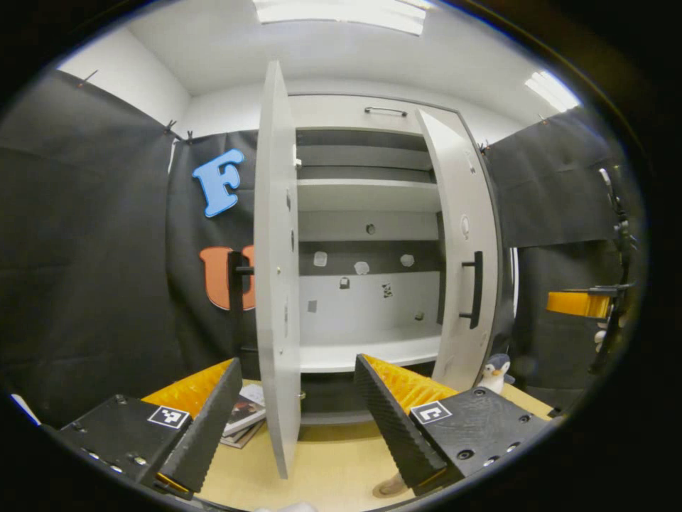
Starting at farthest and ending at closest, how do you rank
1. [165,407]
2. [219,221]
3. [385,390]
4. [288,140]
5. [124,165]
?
[219,221]
[124,165]
[288,140]
[385,390]
[165,407]

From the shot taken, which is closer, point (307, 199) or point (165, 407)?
point (165, 407)

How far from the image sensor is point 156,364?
1.939 ft

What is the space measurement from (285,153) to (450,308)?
0.331m

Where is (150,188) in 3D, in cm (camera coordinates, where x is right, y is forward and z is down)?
(-77.3, 65.7, -33.3)

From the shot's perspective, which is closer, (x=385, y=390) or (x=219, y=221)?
(x=385, y=390)

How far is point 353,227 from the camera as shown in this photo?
2.357 ft

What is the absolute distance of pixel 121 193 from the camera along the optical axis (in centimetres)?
50.3

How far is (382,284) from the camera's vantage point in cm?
72.1

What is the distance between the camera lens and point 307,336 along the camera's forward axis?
0.643 metres

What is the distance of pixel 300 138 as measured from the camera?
0.480 meters

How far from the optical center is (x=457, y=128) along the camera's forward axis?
1.577 feet

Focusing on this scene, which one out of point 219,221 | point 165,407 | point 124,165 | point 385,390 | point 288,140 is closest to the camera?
point 165,407

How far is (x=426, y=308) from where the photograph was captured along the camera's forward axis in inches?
29.15

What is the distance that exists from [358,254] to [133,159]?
97.1 cm

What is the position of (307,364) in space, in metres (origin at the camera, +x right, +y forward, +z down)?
(-0.062, 0.428, 0.261)

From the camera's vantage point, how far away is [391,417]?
79 mm

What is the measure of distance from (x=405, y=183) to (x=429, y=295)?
0.454 metres

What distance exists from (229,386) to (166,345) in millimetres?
946

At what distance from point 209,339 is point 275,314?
0.895 meters

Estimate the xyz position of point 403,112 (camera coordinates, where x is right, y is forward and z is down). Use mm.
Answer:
(179, 455, -406)

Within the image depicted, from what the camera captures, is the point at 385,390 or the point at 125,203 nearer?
the point at 385,390

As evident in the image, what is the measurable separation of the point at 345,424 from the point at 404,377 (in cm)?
49.5
